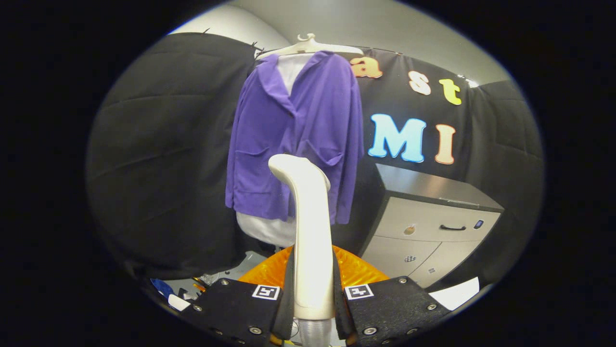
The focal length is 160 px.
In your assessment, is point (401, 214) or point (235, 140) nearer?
point (401, 214)

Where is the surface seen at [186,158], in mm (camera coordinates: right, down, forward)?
(-722, -139, 672)

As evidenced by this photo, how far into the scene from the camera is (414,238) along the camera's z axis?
1.191 ft

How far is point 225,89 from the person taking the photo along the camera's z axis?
763 millimetres

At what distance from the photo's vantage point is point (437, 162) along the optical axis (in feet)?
2.531

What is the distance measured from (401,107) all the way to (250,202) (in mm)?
995

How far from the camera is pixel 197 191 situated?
771mm

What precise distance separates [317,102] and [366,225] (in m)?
0.420

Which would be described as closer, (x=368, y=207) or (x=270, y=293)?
(x=270, y=293)

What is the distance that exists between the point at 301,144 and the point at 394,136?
28.73 inches

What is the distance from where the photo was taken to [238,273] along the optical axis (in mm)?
963

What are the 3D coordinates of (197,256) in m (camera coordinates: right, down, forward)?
(-0.835, 0.628, 0.767)

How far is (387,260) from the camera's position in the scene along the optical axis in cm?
41.9

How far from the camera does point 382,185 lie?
0.398m

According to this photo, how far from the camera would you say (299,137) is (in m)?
0.366

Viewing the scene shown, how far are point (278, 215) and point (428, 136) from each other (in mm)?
976

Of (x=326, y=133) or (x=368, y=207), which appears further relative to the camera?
(x=368, y=207)

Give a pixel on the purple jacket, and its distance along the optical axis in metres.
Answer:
(298,140), 0.368 metres

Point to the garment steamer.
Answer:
(308, 231)
